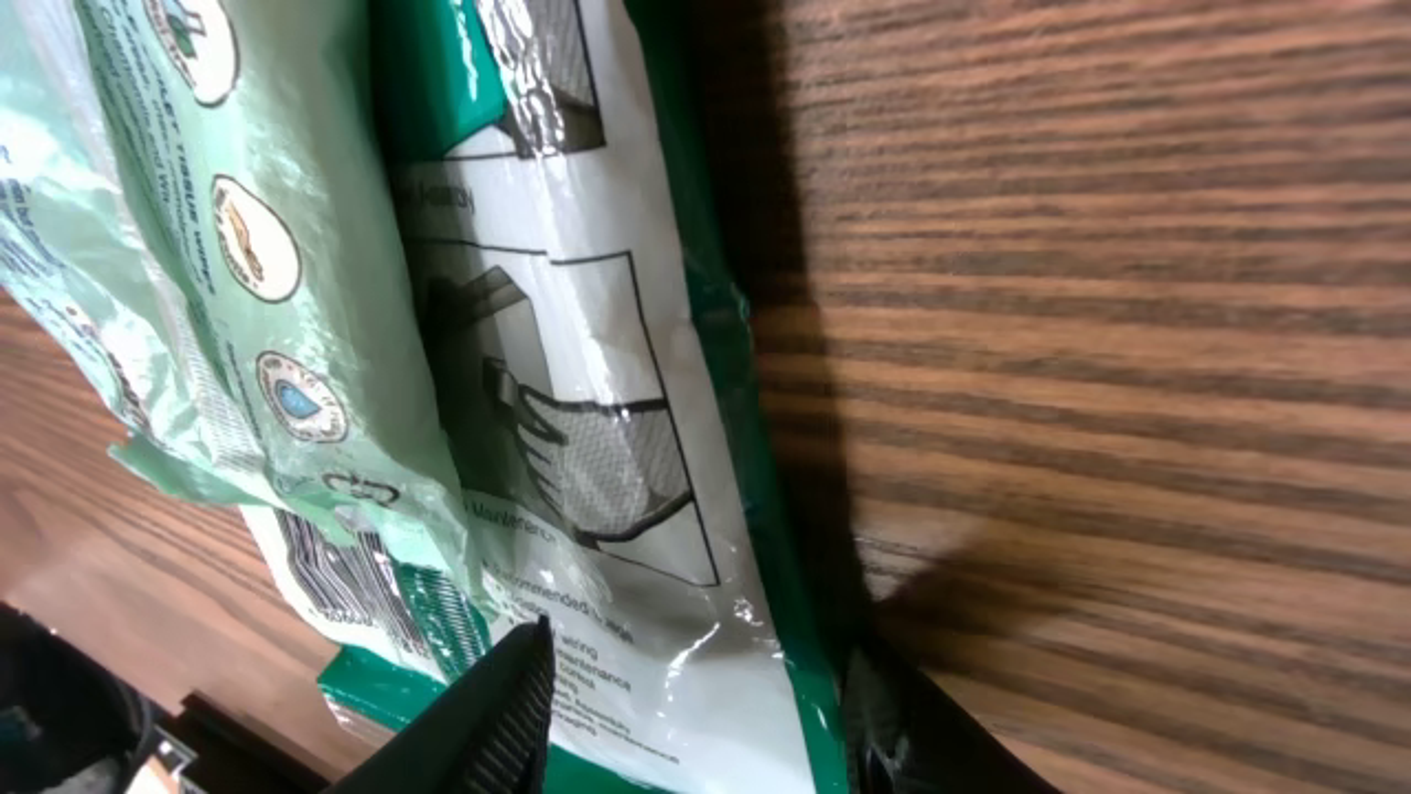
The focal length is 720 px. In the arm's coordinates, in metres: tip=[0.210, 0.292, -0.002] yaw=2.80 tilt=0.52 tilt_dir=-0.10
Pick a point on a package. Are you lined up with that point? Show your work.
Package: at (203, 261)
Spot straight below the gripper: (697, 657)
Gap right in the picture ~ -0.065 m
Gap up in the picture ~ 0.047 m
Picture right, in the arm's axes = (cos(yaw), sin(yaw)) = (cos(2.80), sin(2.80)) = (-0.942, 0.335)
Picture up, in the arm's axes = (-sin(yaw), cos(yaw)) = (-0.335, -0.942)
Move = gap right * picture right + gap up * picture up = -0.065 * (-0.942, 0.335) + 0.047 * (-0.335, -0.942) = (0.045, -0.066) m
New position = tip + move = (0.210, 0.292) + (0.045, -0.066) = (0.255, 0.226) m
Length of the move = sqrt(0.045**2 + (-0.066)**2) = 0.080 m
Lined up (within 0.02 m)? 0.080 >= 0.02, so no
